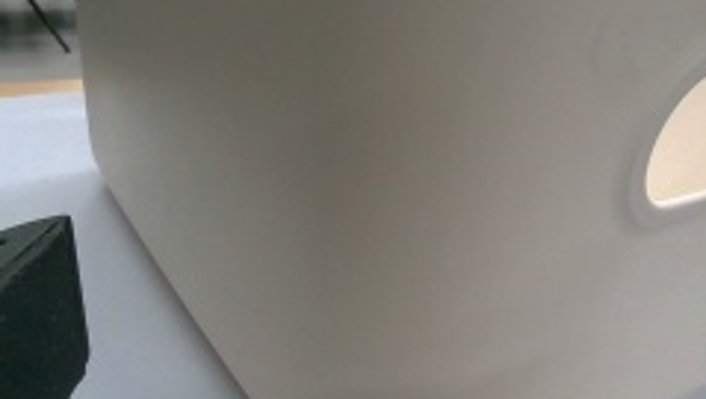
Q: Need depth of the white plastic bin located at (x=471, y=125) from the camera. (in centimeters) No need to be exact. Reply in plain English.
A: The white plastic bin located at (x=471, y=125) has a depth from the camera of 11 cm.
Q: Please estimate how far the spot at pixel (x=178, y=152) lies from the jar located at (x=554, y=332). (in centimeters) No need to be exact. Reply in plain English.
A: I don't see the jar anywhere in the frame.
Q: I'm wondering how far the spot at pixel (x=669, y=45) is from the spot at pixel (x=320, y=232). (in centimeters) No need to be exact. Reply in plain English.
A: The spot at pixel (x=320, y=232) and the spot at pixel (x=669, y=45) are 7 cm apart.
